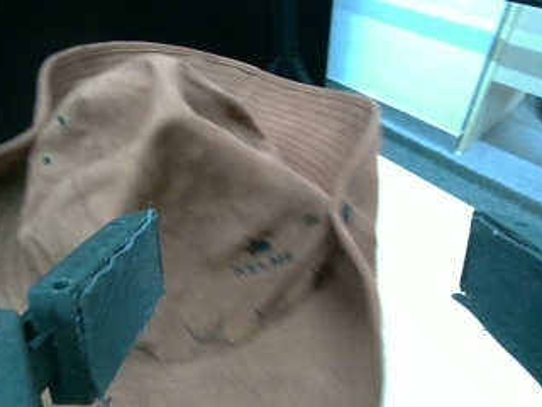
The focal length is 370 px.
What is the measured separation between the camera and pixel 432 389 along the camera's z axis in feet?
1.17

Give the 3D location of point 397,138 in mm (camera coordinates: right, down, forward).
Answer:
(570, -294, 1643)

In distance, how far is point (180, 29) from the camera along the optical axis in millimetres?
1280

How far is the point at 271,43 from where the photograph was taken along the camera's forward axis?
1553 mm

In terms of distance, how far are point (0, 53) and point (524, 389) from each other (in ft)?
4.50

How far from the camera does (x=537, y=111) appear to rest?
1863 millimetres

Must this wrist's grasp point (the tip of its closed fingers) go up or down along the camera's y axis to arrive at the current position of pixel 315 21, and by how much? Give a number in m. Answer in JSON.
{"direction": "up", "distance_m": 0.716}

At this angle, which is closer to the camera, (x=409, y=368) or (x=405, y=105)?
(x=409, y=368)

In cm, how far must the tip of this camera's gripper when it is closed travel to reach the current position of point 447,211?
48.1

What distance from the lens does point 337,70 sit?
1.72 m

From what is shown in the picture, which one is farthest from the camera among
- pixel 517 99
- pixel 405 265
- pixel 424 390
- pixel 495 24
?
pixel 517 99

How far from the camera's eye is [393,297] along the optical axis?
0.43m

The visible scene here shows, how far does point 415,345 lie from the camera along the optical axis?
390 millimetres

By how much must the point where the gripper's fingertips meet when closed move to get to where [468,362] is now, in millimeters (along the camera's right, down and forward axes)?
(193, 158, 262)

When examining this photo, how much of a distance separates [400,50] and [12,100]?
138.7 cm

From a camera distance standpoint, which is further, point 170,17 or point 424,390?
point 170,17

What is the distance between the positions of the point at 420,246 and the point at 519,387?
185mm

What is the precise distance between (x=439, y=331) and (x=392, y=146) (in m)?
1.40

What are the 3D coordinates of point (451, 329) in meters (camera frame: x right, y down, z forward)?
(0.200, 0.140, 0.400)

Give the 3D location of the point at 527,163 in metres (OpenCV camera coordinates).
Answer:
(1.142, -0.177, 1.597)

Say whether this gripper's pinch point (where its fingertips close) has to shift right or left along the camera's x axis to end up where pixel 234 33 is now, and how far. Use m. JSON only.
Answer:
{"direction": "left", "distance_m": 0.151}

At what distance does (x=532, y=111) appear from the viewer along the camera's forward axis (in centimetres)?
186.4

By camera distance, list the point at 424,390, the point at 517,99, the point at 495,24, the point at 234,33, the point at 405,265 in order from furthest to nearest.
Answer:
1. the point at 517,99
2. the point at 234,33
3. the point at 495,24
4. the point at 405,265
5. the point at 424,390

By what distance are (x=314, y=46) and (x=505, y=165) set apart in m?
0.98

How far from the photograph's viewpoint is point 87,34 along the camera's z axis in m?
1.14

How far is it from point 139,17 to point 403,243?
1130mm

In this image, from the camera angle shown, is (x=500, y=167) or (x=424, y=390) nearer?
(x=424, y=390)
